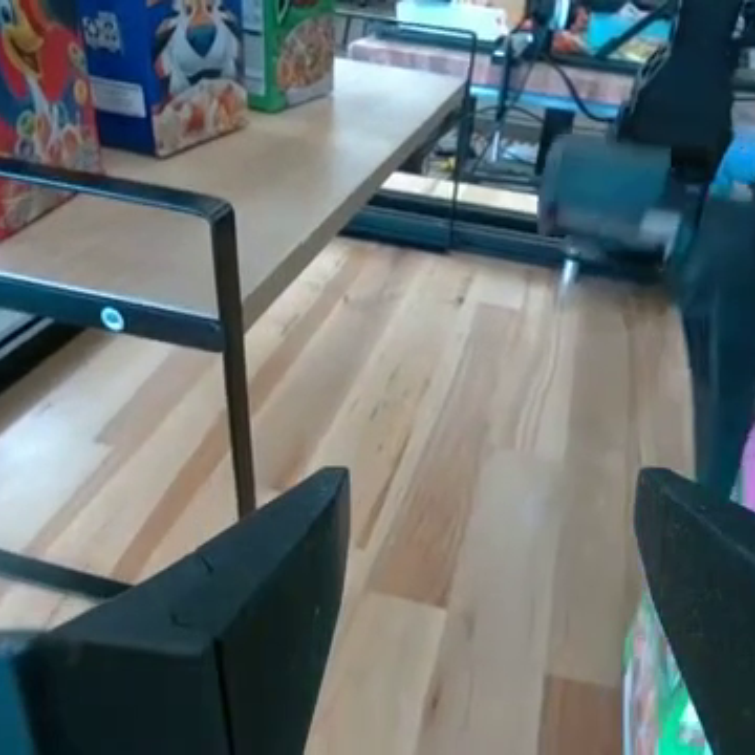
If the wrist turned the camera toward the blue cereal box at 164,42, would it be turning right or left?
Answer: left
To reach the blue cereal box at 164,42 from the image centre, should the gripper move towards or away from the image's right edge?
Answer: away from
